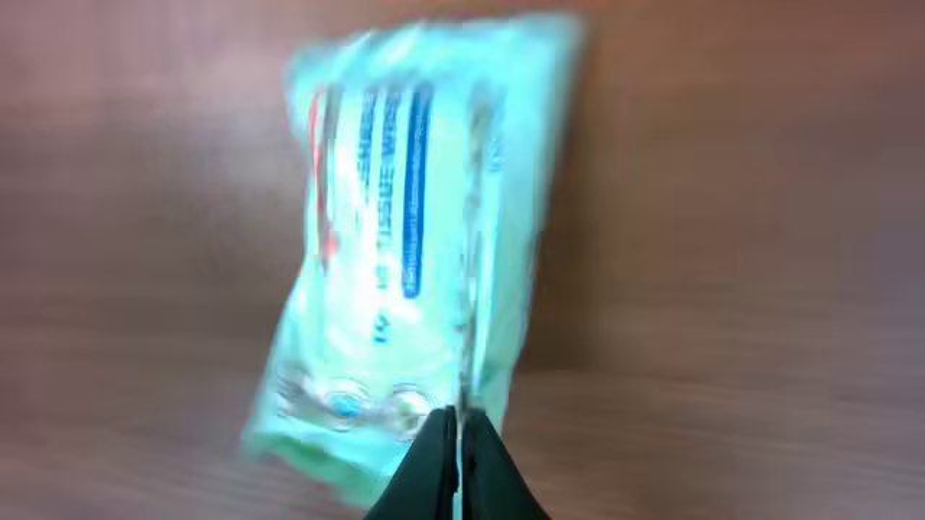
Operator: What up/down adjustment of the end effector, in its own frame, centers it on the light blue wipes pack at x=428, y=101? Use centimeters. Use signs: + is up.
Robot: 5.9
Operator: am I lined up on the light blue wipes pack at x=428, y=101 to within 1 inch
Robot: No
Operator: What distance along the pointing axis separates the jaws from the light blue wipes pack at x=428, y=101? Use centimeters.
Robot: 4.7
